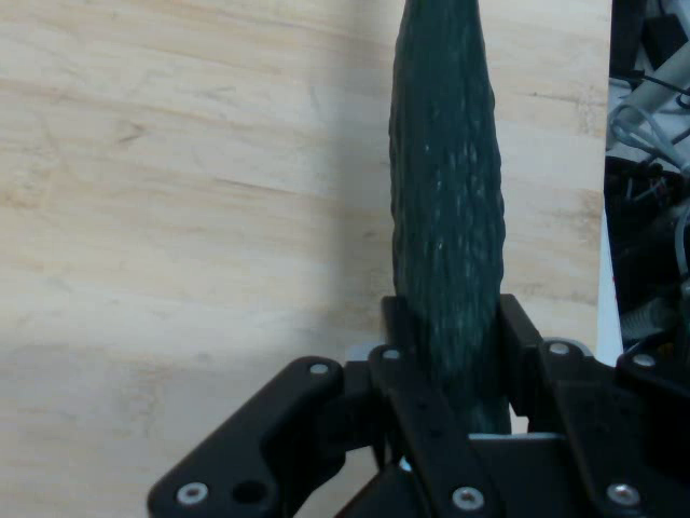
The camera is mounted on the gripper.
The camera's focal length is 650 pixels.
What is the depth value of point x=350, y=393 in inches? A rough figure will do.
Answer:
6 in
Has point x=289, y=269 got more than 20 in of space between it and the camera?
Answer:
no
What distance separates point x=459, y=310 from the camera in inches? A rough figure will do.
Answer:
7 in
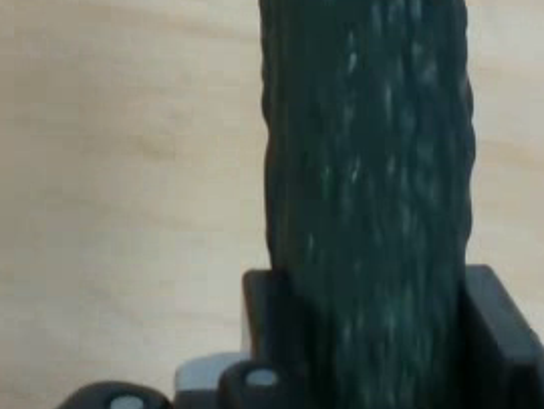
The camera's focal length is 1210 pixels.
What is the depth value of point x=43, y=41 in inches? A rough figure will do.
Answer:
15 in
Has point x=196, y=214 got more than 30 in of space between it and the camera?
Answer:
no
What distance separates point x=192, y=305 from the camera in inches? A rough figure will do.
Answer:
14 in
